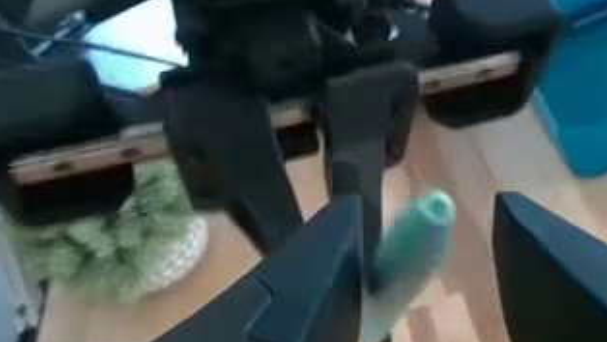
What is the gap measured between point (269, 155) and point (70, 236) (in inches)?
13.42

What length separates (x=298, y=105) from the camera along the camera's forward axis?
204 millimetres

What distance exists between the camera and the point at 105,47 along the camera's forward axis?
83.3 centimetres

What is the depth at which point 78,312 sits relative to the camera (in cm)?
59.1

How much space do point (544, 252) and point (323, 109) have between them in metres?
0.119

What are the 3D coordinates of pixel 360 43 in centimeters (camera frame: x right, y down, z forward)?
(1.9, -4.2, 20.2)

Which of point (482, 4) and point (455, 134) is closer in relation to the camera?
point (482, 4)

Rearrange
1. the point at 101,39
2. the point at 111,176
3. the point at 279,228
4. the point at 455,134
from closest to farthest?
the point at 279,228 < the point at 111,176 < the point at 455,134 < the point at 101,39

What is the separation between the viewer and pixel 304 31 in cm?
19.6

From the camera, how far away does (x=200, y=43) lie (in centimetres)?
19.6

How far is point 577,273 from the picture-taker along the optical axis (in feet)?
0.239

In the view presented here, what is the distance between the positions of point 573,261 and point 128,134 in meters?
0.154

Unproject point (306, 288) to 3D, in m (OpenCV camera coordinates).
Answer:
(0.001, 0.013, 0.072)

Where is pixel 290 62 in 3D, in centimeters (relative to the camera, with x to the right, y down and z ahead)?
(-0.3, -3.4, 19.5)

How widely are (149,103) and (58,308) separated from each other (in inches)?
17.97

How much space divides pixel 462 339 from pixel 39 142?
0.325m

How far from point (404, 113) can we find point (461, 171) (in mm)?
328

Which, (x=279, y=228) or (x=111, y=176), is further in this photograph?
(x=111, y=176)

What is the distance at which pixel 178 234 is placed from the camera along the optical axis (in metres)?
0.516

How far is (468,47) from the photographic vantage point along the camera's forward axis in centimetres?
20.5

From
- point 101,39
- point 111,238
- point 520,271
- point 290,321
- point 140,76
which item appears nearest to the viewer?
point 290,321

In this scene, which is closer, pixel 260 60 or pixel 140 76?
pixel 260 60

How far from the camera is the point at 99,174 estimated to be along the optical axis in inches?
8.85
